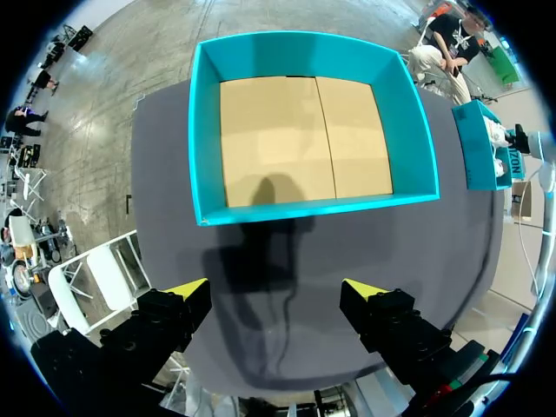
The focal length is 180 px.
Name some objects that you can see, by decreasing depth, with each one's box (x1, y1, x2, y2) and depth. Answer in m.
1. brown cardboard box: [316, 77, 393, 198]; 0.342 m
2. brown cardboard box: [221, 76, 335, 207]; 0.333 m
3. large teal bin: [189, 31, 440, 226]; 0.268 m

